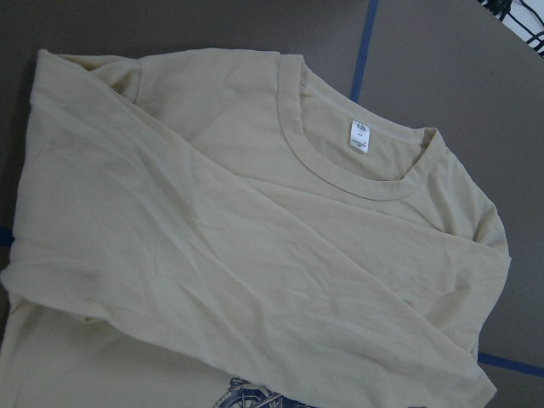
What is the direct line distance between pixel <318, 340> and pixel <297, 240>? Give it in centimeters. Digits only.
7.8
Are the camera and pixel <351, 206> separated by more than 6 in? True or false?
True.
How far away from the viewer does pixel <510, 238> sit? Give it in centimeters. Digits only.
45.5
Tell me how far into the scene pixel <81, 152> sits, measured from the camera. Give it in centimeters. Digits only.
23.9
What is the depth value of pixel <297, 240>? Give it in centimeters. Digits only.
31.0
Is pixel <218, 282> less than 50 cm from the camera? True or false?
True.
